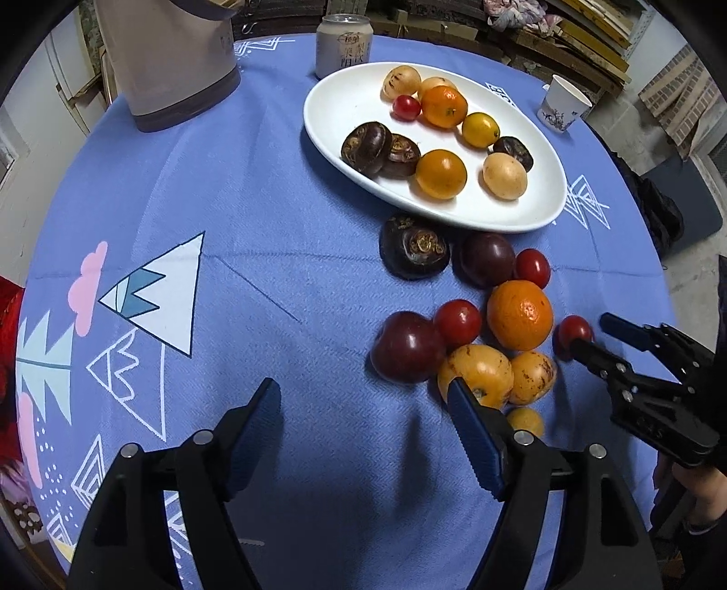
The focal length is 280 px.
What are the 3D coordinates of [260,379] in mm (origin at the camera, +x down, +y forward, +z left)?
(43, 157, 63)

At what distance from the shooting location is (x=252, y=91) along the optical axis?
244 millimetres

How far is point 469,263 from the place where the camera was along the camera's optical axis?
173 millimetres

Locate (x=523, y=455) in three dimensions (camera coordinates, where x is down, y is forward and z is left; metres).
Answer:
(0.044, 0.065, -0.047)

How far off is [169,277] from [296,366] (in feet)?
0.39

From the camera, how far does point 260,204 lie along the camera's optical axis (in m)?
0.19

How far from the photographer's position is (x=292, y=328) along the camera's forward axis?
16.8 cm

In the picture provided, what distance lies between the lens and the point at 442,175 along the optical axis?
17.2 cm

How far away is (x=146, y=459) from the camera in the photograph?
6.0cm

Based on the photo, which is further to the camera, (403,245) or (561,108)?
(561,108)

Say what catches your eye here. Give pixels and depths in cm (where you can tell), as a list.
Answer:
- paper cup (566, 102)
- white oval plate (345, 108): 22.4 cm
- drink can (345, 43)
- red tomato (573, 331): 16.9 cm
- dark water chestnut (415, 247)
- beige kettle (172, 59)

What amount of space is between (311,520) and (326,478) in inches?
1.29

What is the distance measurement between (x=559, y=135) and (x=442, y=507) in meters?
0.50

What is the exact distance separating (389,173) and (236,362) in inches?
6.80

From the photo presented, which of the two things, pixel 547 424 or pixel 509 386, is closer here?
pixel 509 386

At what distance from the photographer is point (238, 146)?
0.689ft

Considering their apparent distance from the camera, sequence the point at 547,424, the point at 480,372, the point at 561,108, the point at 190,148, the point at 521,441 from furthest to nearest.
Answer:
the point at 561,108 > the point at 190,148 > the point at 547,424 > the point at 480,372 > the point at 521,441

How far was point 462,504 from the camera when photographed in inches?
5.69
